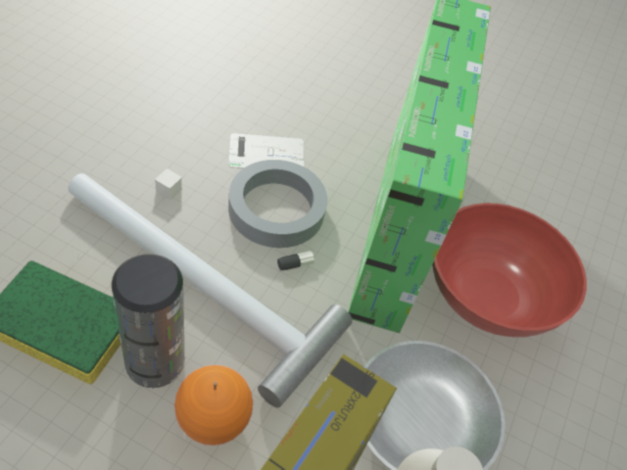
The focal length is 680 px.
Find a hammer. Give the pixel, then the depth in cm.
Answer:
(226, 295), 63.6 cm

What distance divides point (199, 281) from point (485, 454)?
0.982 ft

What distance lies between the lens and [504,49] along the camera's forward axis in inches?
38.84

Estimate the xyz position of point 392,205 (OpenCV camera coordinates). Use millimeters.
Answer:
(61, -23, 532)

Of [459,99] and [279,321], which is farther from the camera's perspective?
[279,321]

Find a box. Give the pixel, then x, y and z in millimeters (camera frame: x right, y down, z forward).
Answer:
(423, 165), at (85, -53, 525)

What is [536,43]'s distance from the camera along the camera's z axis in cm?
100.7

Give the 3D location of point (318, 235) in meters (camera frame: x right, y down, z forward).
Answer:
(0.006, 0.001, 0.727)

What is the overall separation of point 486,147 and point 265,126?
0.276 m

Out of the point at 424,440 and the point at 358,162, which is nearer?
the point at 424,440

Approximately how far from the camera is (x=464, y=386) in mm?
627

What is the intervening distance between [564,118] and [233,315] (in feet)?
1.767

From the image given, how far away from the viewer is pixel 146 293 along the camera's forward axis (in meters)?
0.498

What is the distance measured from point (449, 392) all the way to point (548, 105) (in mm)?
472

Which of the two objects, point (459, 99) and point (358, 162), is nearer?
point (459, 99)

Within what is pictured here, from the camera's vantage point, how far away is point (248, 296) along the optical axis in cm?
64.0

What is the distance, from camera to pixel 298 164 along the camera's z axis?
2.582ft

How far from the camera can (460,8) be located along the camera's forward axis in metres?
0.669

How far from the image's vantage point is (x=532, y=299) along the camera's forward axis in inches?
27.74

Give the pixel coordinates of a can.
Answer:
(150, 318)

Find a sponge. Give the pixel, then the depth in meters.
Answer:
[55,321], 0.591 meters
